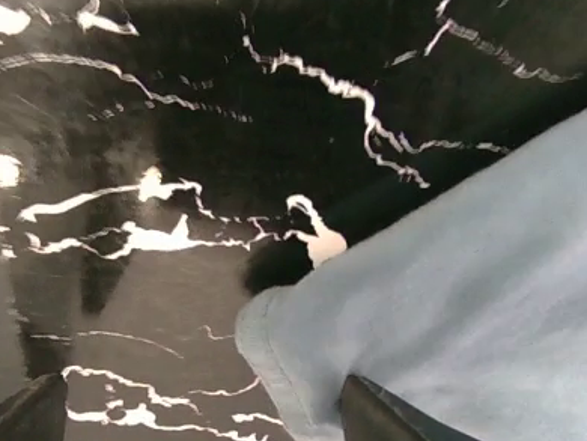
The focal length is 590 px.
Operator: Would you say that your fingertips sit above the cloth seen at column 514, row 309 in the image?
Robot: no
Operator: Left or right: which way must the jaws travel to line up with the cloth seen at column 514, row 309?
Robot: right
